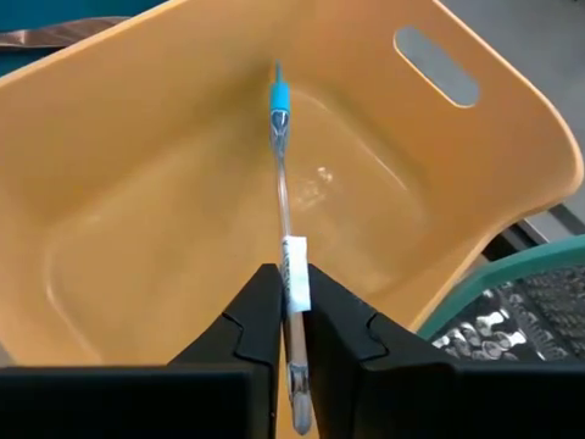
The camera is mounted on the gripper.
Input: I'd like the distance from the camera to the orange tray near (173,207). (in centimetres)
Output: 18.1 centimetres
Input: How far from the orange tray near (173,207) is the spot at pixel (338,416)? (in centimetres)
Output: 13.1 centimetres
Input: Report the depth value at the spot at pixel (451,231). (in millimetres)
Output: 206 millimetres
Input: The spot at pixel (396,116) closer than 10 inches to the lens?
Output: Yes
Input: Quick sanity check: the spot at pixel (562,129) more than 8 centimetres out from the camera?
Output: Yes
